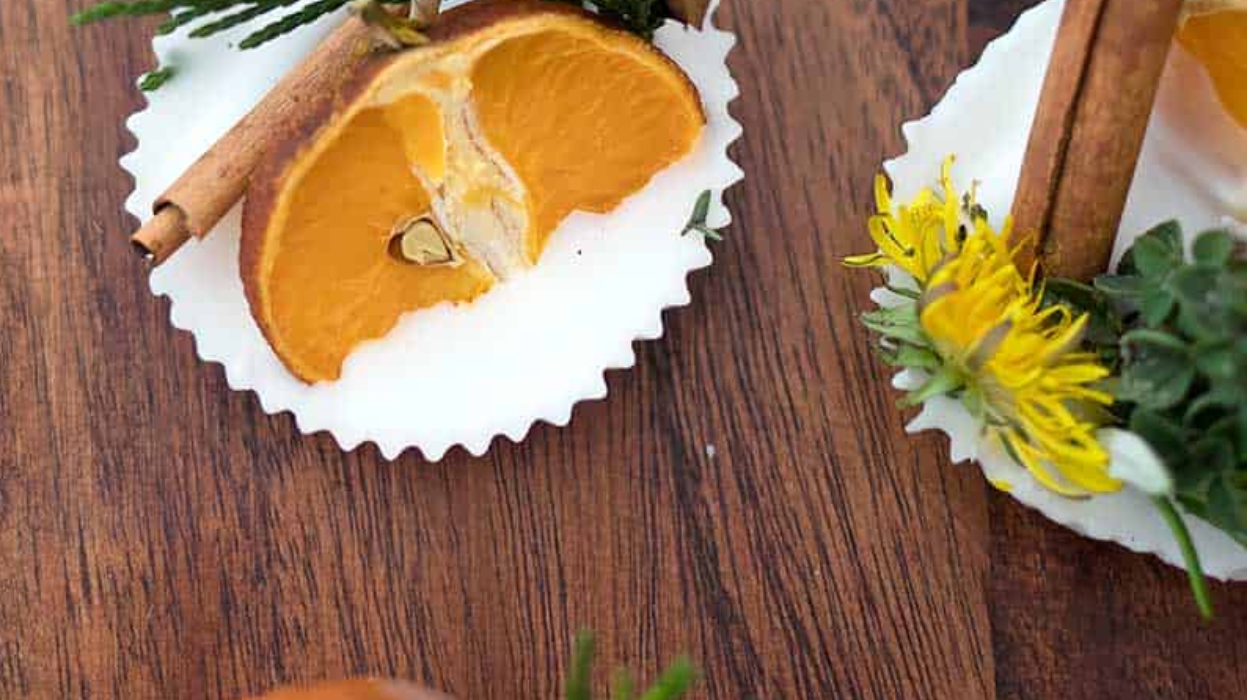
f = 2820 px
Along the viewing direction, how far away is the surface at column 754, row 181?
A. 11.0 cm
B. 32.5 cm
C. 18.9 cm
B.
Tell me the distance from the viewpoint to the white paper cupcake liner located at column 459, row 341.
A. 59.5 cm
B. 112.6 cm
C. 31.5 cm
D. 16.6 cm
C.
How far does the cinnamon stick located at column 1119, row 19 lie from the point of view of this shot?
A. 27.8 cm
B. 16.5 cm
A.
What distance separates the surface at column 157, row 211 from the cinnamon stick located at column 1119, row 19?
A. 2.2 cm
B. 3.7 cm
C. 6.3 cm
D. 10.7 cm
D.
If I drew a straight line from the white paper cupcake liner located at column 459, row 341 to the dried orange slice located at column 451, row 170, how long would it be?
2.3 cm
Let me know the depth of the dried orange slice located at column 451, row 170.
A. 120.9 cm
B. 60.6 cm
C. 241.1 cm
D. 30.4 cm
D.
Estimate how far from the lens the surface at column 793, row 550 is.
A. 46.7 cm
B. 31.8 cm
B.
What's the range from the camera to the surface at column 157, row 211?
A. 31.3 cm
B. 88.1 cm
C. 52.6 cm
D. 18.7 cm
A.
